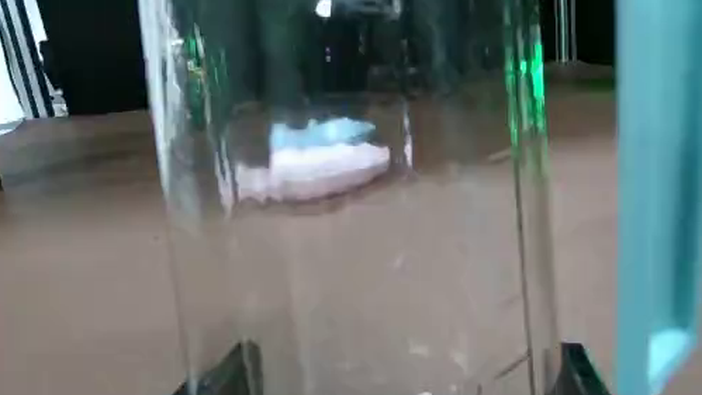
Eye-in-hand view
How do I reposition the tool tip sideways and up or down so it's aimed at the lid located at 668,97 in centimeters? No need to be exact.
Approximately 5 centimeters to the right and 7 centimeters up.

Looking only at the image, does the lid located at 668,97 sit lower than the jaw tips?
No.

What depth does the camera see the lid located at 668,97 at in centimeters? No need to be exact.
Around 9 centimeters.

